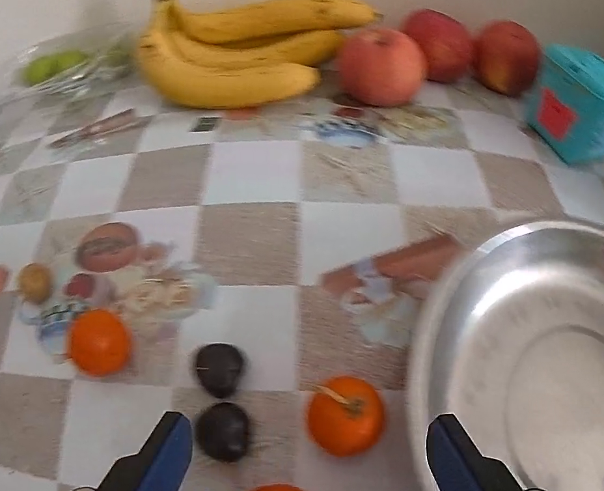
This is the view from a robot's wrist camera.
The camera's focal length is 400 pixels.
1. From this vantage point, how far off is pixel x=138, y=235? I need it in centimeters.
25.7
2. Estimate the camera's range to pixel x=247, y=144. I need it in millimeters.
301
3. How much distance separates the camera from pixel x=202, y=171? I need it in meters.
0.286
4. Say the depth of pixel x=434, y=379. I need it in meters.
0.174
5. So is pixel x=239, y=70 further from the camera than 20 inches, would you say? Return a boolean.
False
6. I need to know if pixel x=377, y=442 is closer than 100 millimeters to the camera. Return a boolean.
False
